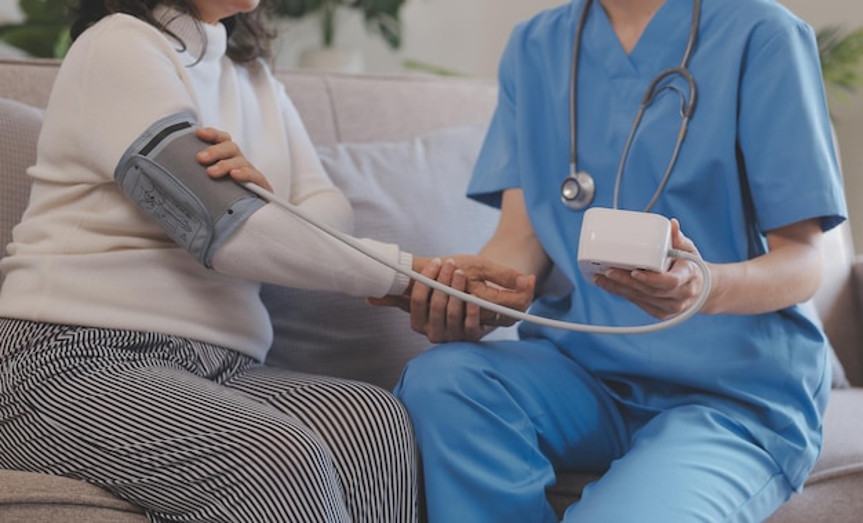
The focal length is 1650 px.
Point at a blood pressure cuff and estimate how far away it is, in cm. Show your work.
Location: (184, 188)
Edges: (139, 137), (226, 239)
Span in pixels = sqrt((226 - 139)^2 + (239 - 137)^2) = 134 px
Physical span ≈ 14.1 cm
Depth = focal length * physical span / span in pixels = 1650 * 14.1 / 134 = 173.6 cm
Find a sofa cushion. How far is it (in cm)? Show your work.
Location: (392, 215)
Edges: (317, 373), (455, 127)
Span in pixels = sqrt((455 - 317)^2 + (373 - 127)^2) = 282 px
Physical span ≈ 38.0 cm
Depth = focal length * physical span / span in pixels = 1650 * 38.0 / 282 = 222.3 cm
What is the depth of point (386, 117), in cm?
250.9
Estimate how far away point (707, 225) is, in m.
1.854
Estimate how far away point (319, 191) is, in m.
2.031
